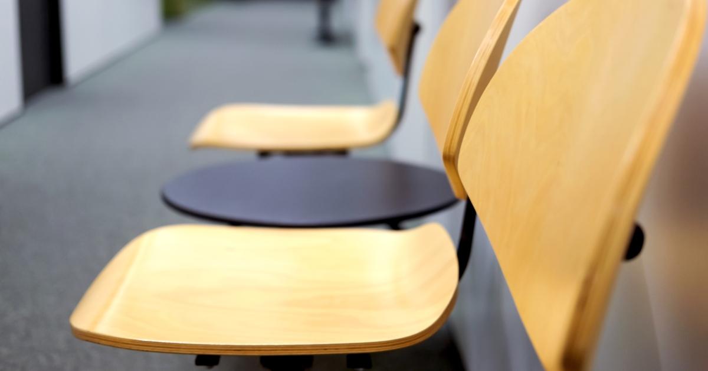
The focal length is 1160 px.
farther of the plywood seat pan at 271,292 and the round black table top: The round black table top
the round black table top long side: 0.40 m
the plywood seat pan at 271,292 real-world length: 0.43 m
